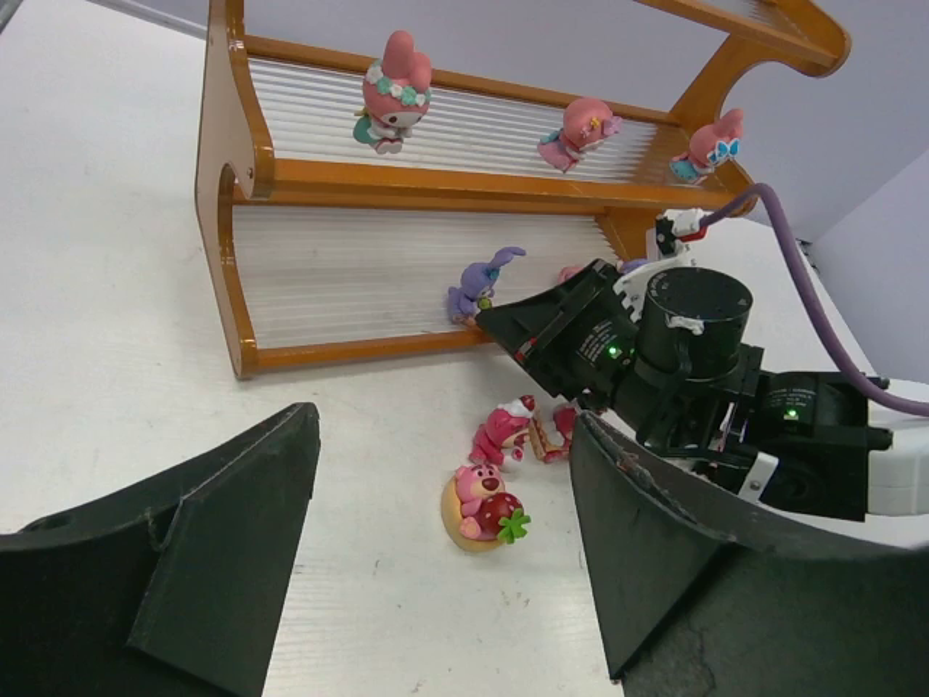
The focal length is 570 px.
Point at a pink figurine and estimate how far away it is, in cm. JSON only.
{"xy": [398, 95], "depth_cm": 34.1}
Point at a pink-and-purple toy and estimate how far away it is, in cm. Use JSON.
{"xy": [714, 145], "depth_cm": 51.0}
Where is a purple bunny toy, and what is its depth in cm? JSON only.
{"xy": [479, 279], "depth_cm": 49.8}
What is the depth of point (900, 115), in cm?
80.8
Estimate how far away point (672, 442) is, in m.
0.349
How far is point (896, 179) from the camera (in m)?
0.908
